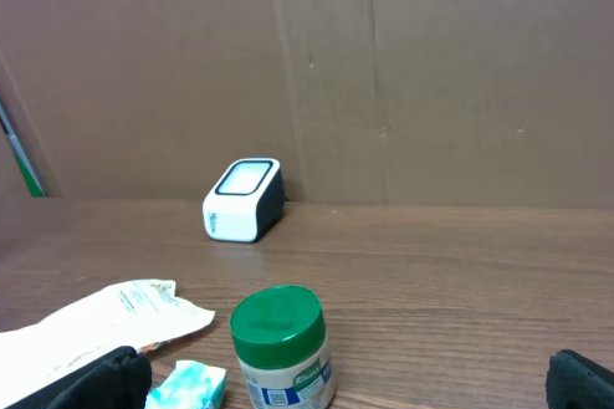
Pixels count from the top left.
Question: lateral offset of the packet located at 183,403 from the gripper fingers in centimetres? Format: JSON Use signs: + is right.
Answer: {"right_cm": -13}

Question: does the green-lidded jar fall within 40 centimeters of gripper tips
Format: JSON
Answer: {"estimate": true}

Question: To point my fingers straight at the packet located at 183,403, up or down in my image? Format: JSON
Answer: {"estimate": "down"}

